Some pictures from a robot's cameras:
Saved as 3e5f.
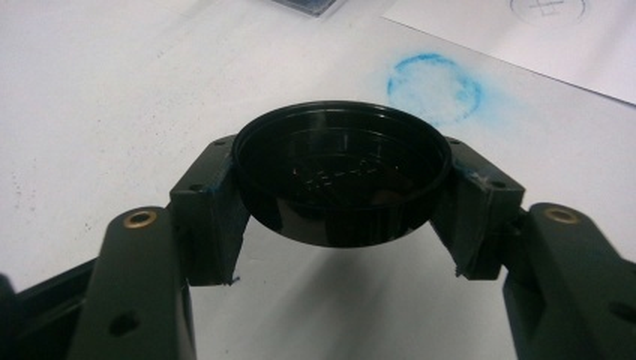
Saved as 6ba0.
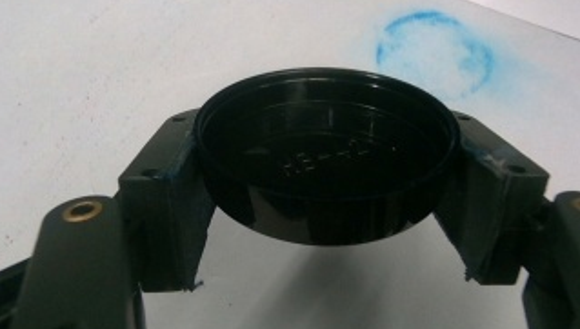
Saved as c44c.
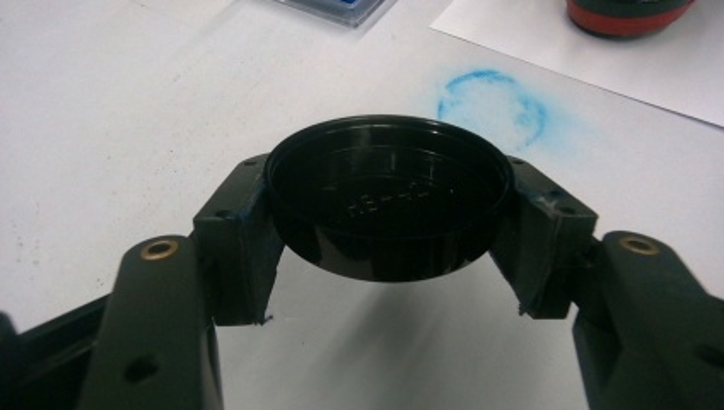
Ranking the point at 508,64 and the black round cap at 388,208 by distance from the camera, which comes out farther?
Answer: That's the point at 508,64.
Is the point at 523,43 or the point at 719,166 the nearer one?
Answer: That would be the point at 719,166.
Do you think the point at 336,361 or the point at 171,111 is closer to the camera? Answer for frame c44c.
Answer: The point at 336,361 is nearer.
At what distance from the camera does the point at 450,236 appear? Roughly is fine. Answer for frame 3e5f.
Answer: I'd estimate 9 centimeters.
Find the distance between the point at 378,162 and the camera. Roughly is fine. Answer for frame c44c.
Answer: Close to 11 centimeters.
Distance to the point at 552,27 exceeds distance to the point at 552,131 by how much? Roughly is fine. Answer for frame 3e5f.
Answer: Roughly 3 centimeters farther from the camera.
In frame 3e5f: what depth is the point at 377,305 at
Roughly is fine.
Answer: Depth: 12 centimeters.
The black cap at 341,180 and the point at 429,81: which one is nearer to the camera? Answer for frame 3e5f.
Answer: The black cap at 341,180 sits closer.
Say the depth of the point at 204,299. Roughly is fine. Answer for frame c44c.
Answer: Maybe 6 centimeters.
